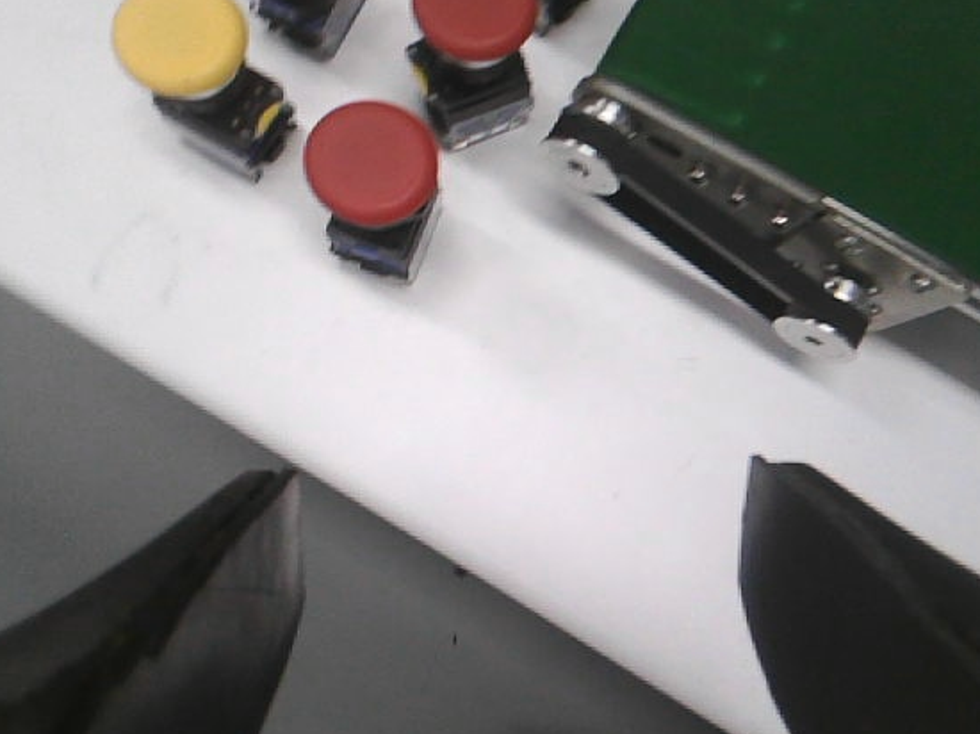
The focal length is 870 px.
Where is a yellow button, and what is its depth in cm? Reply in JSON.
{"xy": [177, 29], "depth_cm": 25.3}
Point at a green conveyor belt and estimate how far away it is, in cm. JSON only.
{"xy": [906, 70], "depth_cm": 27.2}
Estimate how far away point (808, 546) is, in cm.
10.0
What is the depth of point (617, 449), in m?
0.311
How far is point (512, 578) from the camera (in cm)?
30.0
